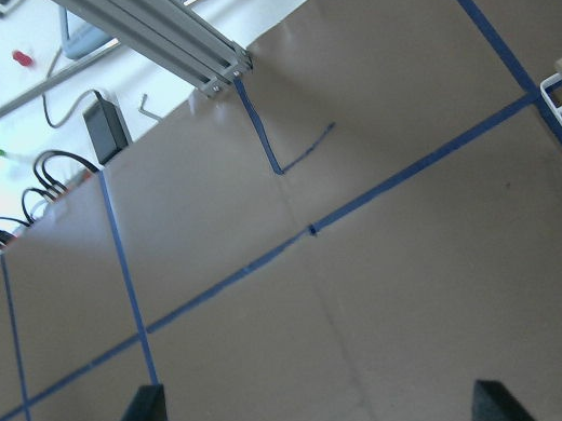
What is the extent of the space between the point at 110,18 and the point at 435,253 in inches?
14.20

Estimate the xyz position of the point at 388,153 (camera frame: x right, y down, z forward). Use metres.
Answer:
(0.103, -0.054, 0.483)

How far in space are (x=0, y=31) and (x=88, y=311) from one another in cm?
73.2

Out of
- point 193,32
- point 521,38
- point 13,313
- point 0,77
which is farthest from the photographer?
point 0,77

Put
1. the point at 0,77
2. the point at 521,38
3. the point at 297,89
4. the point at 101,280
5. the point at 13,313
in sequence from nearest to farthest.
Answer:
the point at 521,38 < the point at 297,89 < the point at 101,280 < the point at 13,313 < the point at 0,77

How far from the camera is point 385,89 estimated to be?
49.7 centimetres

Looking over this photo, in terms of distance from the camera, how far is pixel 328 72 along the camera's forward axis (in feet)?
1.752

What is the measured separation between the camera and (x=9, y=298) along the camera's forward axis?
0.756 metres

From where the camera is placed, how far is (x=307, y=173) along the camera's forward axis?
526 mm

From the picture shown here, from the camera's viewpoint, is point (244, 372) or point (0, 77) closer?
point (244, 372)

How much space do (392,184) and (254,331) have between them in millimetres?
207

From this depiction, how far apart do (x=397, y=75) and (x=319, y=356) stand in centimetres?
28.4

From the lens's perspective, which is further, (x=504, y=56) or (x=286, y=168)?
(x=286, y=168)

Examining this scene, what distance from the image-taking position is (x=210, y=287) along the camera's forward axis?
22.19 inches

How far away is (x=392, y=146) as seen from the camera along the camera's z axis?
1.581 ft

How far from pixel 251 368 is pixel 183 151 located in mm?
274

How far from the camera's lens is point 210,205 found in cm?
58.6

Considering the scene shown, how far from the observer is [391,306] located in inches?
17.89

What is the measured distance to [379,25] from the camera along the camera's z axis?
0.513m

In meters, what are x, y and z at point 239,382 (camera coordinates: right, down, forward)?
(-0.043, 0.179, 0.521)

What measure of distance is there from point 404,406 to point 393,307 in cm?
8.5

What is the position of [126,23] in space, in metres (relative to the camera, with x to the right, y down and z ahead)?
(-0.143, -0.175, 0.468)

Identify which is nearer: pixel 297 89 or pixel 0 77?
pixel 297 89
